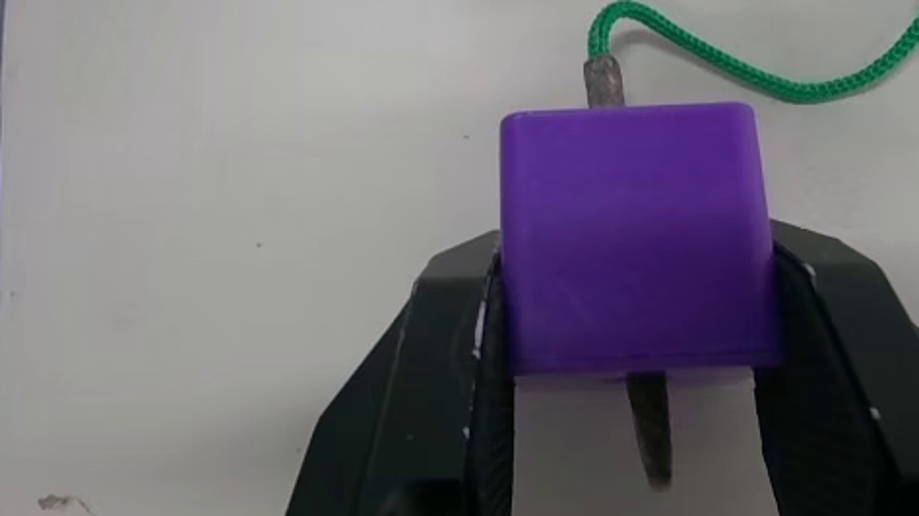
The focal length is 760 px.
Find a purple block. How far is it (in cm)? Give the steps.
Pixel: (634, 237)
Opposite edges: (503, 245), (770, 232)
Size in the image = √((770 − 503)² + (245 − 232)²) = 267 px
Physical size ≈ 2.9 cm
Distance = focal length × physical size / size in the image = 760 × 2.9 / 267 = 8.3 cm
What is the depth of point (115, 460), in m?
0.103
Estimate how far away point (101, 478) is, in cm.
10.2
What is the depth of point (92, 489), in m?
0.102
